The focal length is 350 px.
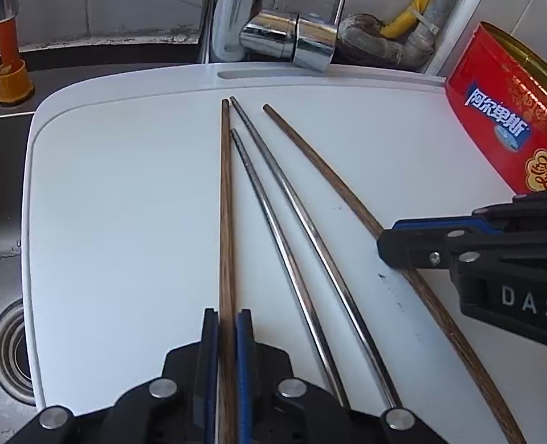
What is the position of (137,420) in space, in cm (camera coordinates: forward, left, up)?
(6.1, 2.8, -4.2)

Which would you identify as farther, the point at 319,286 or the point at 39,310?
the point at 319,286

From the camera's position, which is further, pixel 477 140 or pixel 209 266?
pixel 477 140

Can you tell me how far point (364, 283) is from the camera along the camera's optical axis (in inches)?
6.21

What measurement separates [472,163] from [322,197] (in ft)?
0.528

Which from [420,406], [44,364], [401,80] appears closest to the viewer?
[44,364]

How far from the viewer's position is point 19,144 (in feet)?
0.770

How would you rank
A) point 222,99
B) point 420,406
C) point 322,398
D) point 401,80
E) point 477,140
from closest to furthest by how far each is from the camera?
1. point 322,398
2. point 420,406
3. point 222,99
4. point 477,140
5. point 401,80

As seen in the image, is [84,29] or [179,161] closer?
[179,161]

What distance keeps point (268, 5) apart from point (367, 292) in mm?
326

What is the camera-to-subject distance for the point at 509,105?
0.759 feet

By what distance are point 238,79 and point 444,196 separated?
161 mm

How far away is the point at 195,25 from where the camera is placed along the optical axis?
331mm

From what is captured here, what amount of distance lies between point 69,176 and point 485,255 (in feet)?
0.584

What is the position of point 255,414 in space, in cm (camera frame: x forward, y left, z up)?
(7.1, 0.3, -4.4)

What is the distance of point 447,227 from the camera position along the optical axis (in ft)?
0.424

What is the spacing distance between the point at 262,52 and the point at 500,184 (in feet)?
0.727

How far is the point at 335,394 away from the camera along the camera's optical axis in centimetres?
12.1

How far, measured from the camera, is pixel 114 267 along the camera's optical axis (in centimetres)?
13.1

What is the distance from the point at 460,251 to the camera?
108 mm

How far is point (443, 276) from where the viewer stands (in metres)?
0.173

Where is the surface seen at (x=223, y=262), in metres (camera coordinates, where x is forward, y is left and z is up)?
(0.143, 0.021, -0.017)

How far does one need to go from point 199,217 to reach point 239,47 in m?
0.156
